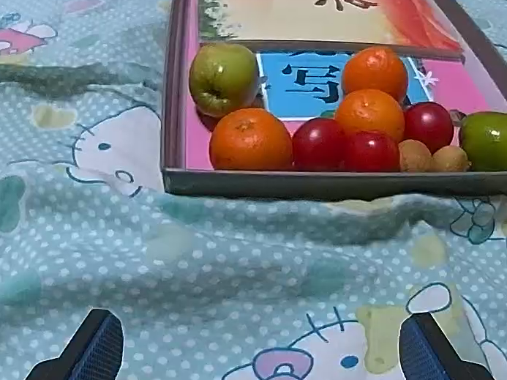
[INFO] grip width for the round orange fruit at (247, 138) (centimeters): 3.7
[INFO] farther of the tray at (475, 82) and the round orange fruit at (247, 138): tray
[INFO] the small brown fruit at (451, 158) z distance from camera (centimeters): 22.3
